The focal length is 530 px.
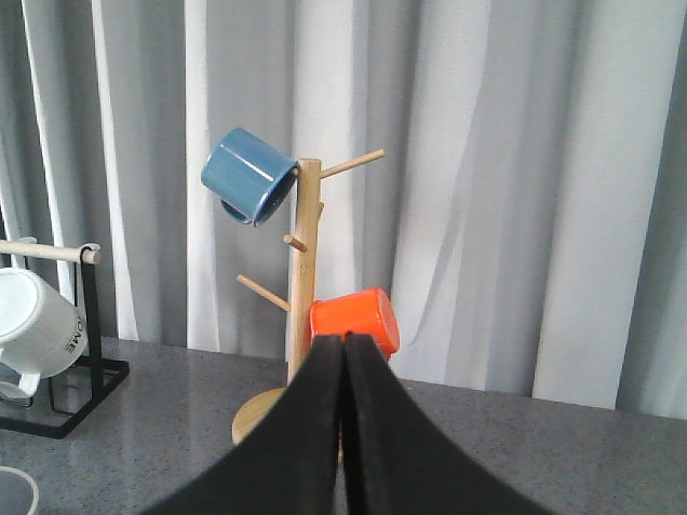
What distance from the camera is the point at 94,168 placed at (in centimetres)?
70.4

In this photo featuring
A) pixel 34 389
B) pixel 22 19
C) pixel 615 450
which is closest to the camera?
pixel 34 389

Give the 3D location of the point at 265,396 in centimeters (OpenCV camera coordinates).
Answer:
(-8.9, 15.8, 61.0)

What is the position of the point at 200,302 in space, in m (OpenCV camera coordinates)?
(-0.189, 0.060, 0.706)

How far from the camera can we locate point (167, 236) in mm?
723

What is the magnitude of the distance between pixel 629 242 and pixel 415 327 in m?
0.254

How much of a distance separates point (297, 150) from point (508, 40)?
256 millimetres

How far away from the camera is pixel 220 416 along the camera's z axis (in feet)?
1.943

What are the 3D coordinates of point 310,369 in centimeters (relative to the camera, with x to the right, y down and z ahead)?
(-0.6, 2.0, 9.5)

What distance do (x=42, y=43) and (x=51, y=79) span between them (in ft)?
0.135

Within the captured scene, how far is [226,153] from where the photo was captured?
48.7 cm

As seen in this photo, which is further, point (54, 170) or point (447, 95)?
point (54, 170)

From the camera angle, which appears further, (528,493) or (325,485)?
(528,493)

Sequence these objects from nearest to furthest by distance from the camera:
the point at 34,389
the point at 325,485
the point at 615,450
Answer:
the point at 325,485
the point at 34,389
the point at 615,450

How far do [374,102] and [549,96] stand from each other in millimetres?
190

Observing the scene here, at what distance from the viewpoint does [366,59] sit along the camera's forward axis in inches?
22.99

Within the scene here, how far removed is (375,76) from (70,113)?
397mm

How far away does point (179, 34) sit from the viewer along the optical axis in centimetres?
63.0

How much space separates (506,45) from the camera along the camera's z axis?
21.43 inches

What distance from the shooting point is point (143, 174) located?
68.3 centimetres

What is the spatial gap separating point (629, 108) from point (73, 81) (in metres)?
0.646

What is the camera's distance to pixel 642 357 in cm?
64.1
